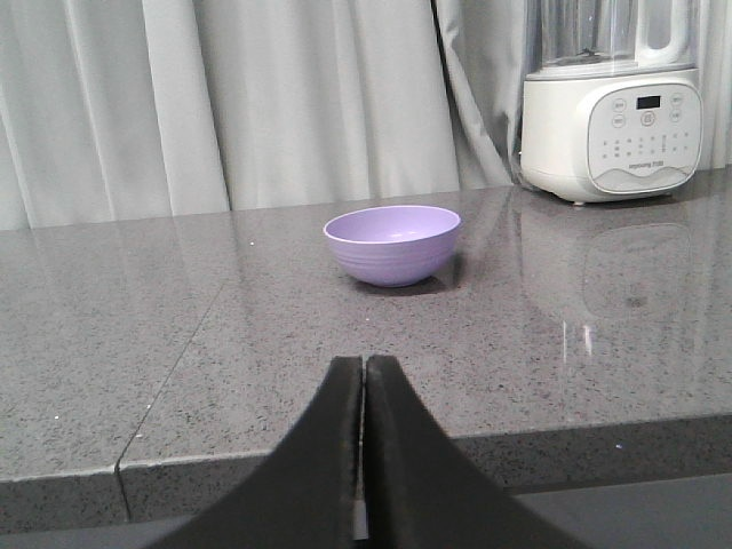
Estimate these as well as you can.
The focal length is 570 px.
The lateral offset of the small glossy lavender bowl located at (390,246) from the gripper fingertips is 1.0 in to the right.
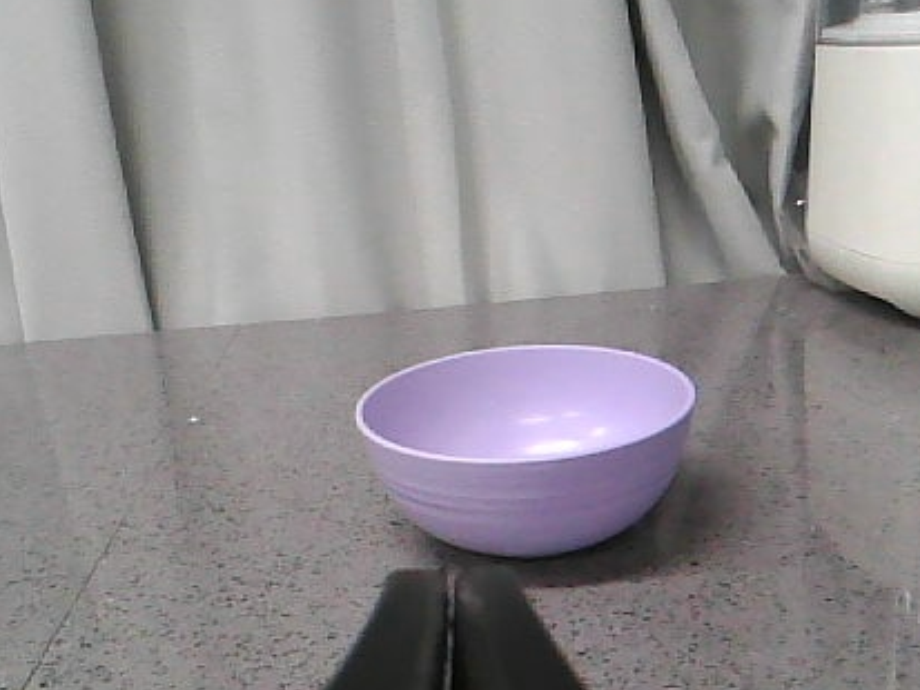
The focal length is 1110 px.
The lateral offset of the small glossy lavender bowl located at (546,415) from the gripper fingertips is 1.8 in to the right.
